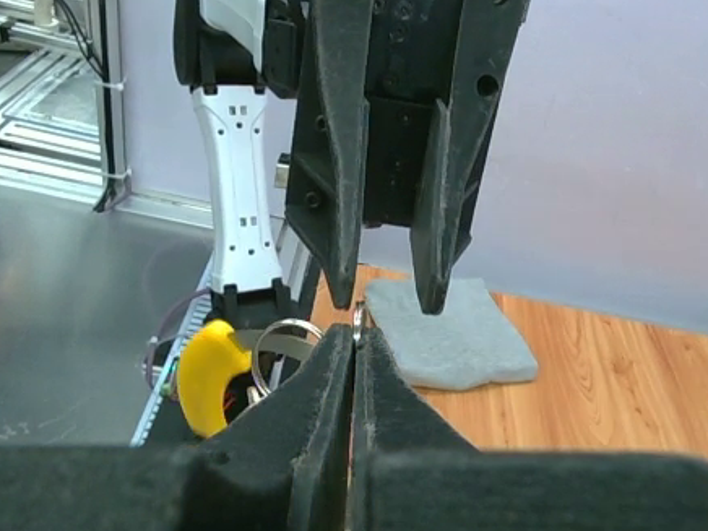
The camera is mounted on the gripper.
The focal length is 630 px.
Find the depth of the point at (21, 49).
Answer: 1.261 m
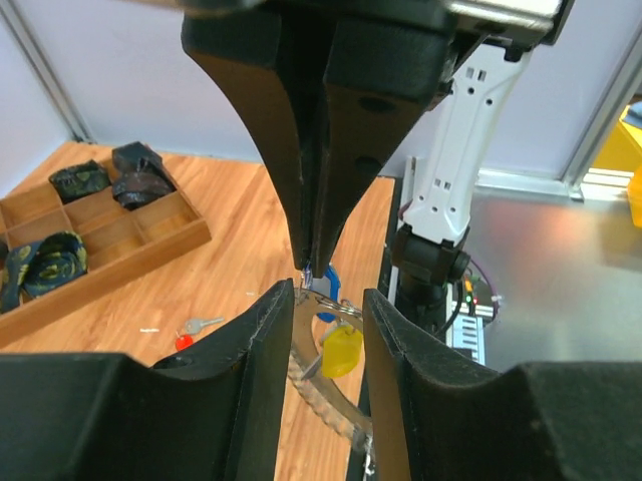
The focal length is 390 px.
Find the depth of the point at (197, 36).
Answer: 0.076 m
